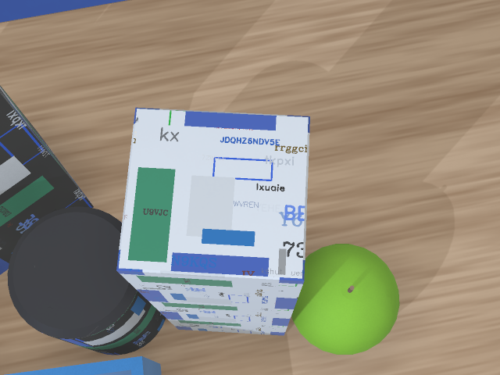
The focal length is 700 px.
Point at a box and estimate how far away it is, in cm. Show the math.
Position in the image: (217, 217)
Opposite edges: (123, 217), (305, 226)
Span in the image = √((305 - 123)² + (226 - 217)²) = 182 px
Physical span ≈ 6.8 cm
Depth = focal length × physical span / span in the image = 700 × 6.8 / 182 = 26.2 cm
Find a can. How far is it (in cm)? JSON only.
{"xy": [80, 283], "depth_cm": 34.2}
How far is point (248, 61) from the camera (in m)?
0.512
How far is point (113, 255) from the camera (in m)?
0.346
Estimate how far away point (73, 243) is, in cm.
34.8
